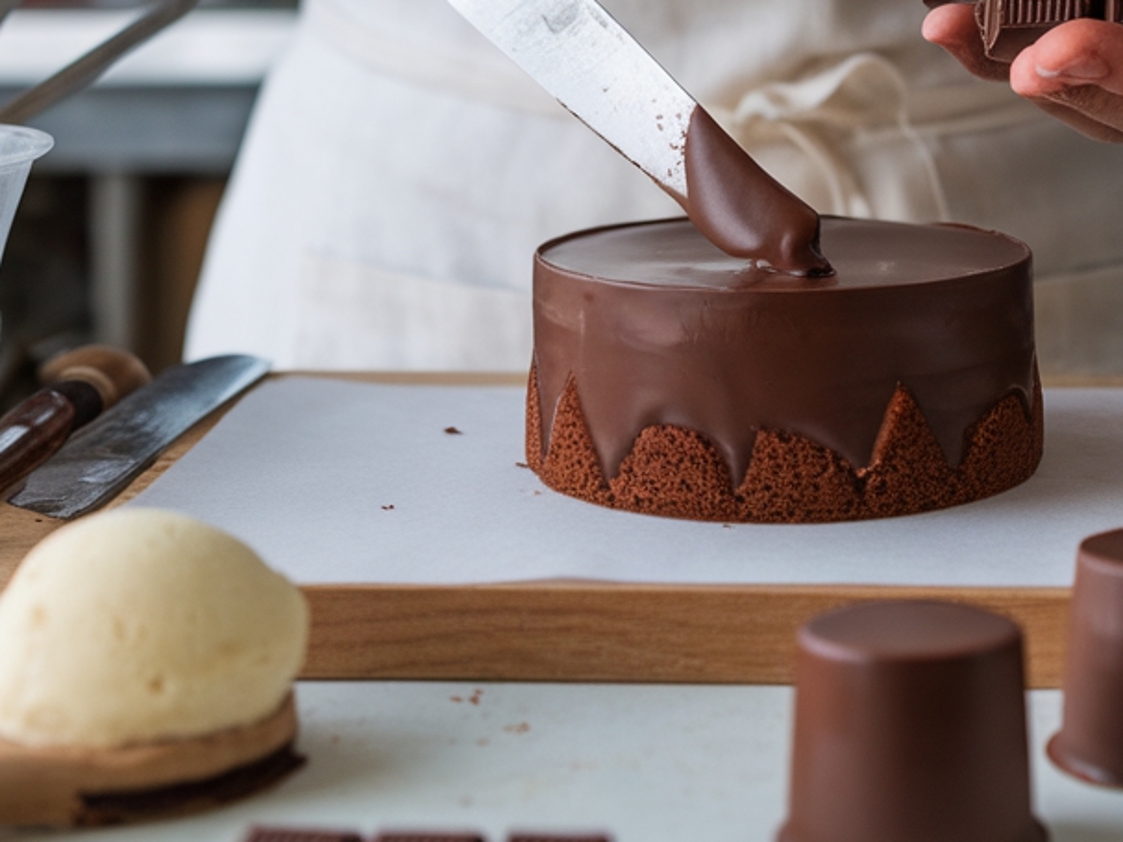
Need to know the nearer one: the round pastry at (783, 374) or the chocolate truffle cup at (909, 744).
the chocolate truffle cup
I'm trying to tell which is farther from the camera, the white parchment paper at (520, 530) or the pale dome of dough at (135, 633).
the white parchment paper
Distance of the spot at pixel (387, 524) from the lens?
about 33.2 inches
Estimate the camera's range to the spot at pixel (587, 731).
about 29.7 inches
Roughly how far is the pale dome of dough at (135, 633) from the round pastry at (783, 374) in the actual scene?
about 8.1 inches
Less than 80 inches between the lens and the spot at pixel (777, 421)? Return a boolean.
true
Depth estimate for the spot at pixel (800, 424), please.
about 33.3 inches
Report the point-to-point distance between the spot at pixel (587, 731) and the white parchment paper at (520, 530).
about 3.8 inches
